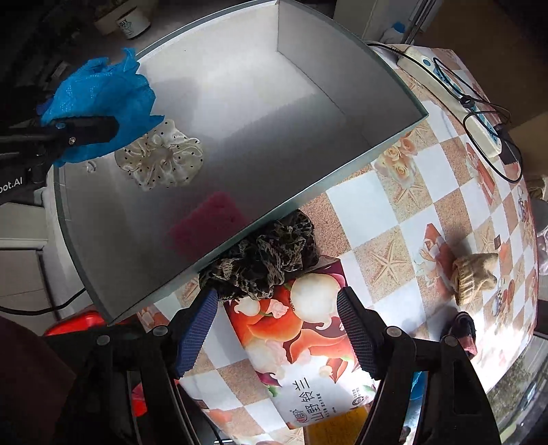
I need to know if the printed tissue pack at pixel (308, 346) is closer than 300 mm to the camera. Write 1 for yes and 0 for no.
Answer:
1
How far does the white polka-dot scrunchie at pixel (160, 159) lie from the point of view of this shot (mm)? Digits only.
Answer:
185
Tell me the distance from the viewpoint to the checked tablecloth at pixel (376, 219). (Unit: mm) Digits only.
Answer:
208
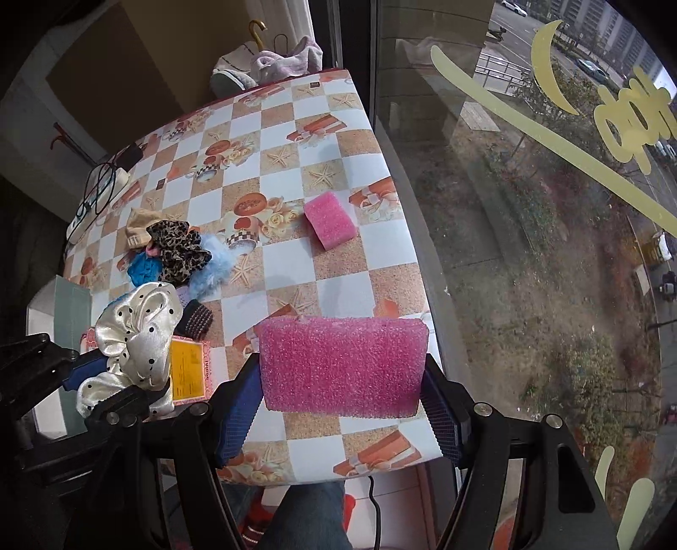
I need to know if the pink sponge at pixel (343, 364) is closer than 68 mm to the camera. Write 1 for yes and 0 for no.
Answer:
0
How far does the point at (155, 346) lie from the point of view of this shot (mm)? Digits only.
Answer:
92
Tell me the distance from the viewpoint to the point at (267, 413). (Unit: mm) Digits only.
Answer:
286
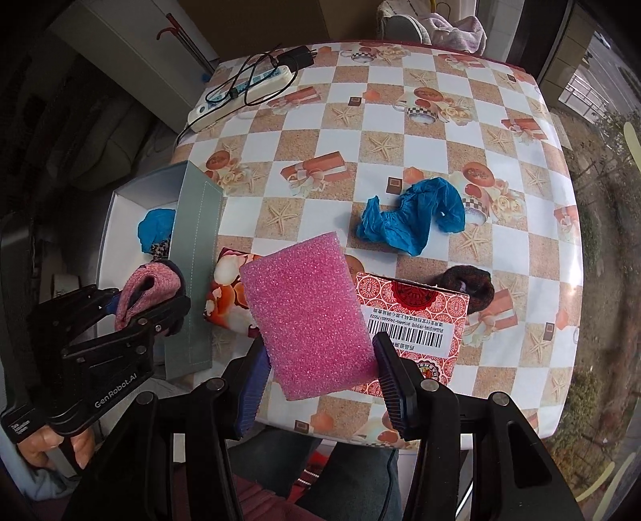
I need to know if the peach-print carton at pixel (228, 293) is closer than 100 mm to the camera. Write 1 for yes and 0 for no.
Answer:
0
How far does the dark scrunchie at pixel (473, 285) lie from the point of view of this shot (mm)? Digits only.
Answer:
223
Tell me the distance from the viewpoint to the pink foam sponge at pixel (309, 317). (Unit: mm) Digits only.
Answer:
105
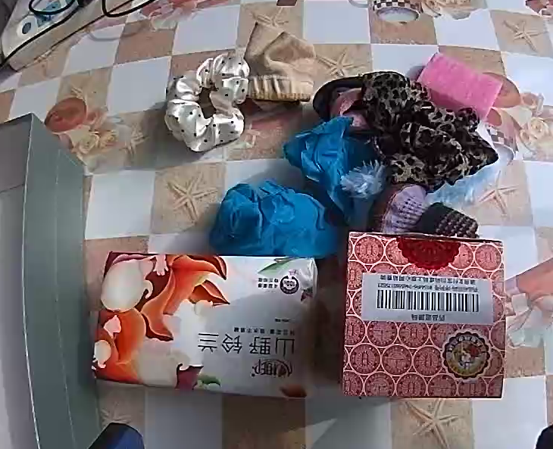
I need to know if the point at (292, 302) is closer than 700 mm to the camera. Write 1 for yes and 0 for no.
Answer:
1
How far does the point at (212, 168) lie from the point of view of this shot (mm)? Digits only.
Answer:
410
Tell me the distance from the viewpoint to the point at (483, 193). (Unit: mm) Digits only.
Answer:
375
